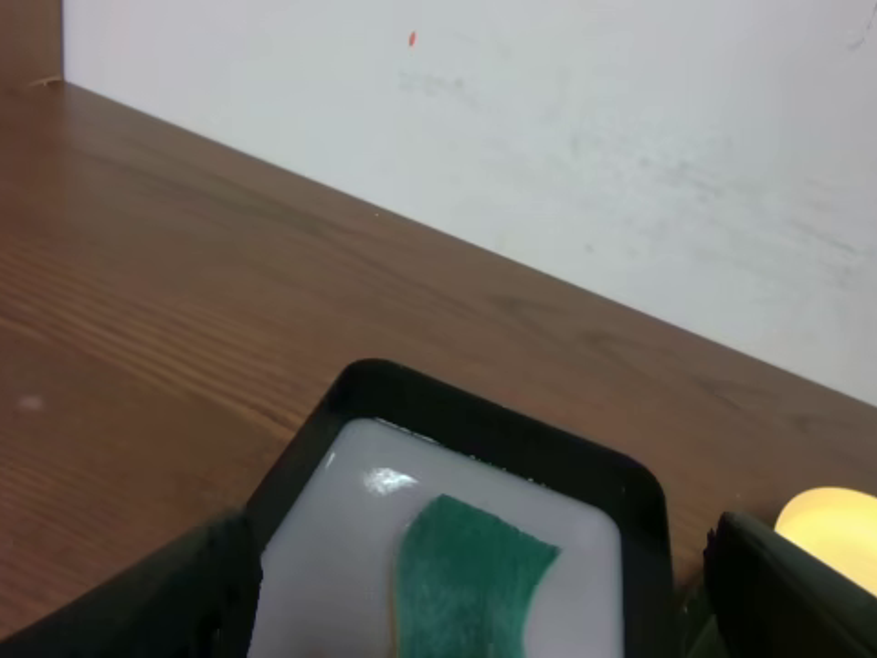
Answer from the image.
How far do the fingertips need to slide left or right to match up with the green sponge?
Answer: Left by 6 mm.
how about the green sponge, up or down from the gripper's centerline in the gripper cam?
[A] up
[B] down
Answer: B
